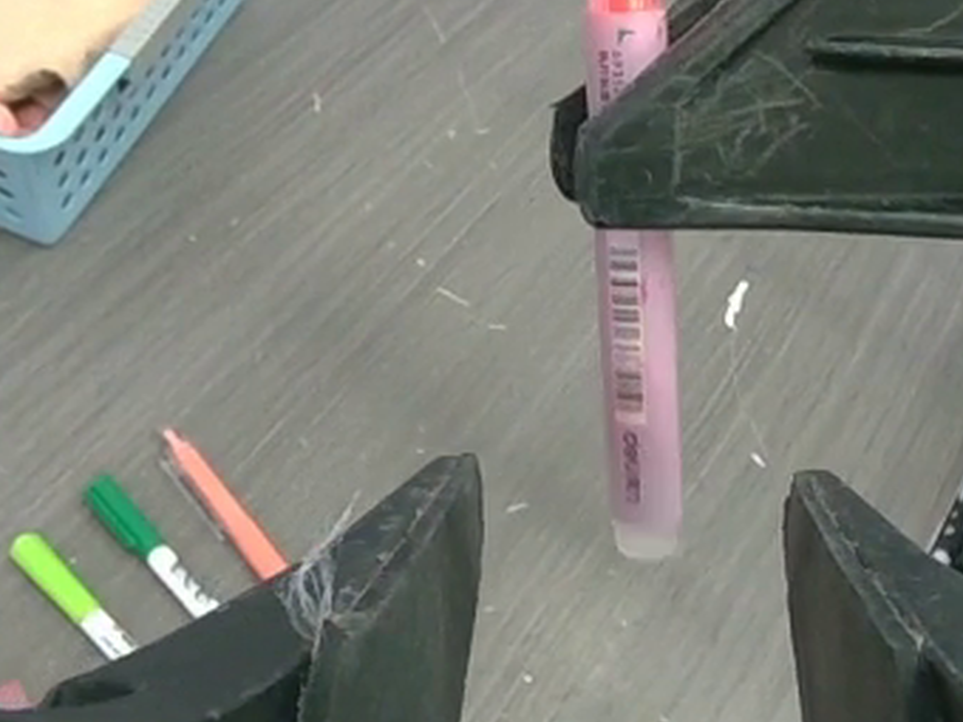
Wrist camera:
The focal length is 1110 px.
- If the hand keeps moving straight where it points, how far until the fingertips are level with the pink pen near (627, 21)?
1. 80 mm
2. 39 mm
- 2
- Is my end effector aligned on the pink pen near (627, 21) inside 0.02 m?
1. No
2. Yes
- 1
